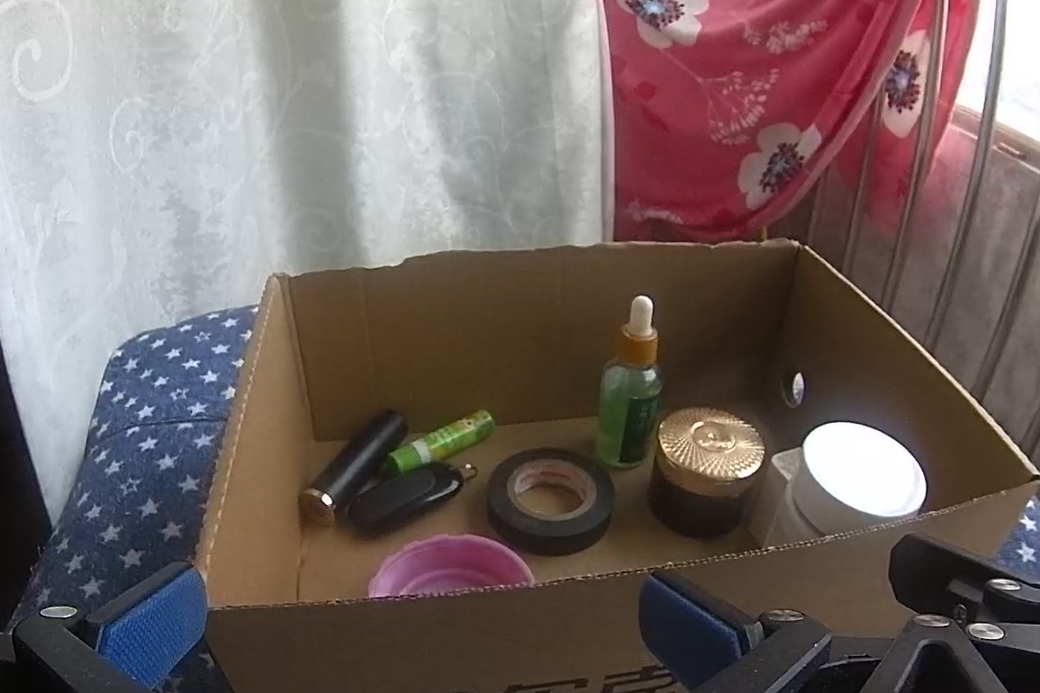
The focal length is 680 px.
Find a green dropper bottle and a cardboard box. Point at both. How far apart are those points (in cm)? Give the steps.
Green dropper bottle: pixel (628, 411), depth ≈ 34.4 cm
Cardboard box: pixel (512, 335), depth ≈ 36.9 cm
Gap across the image ≈ 7.2 cm
Depth gap = 36.9 − 34.4 = 2.5 cm
Straight-line distance = √(gap across the image² + depth gap²) = √(7.2² + 2.5²) = 7.6 cm
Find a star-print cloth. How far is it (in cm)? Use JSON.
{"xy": [132, 513], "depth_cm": 36.0}
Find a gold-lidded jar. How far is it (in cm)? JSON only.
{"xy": [708, 464], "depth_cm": 30.2}
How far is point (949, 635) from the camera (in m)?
0.075
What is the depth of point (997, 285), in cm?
83.0
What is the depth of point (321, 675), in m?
0.194
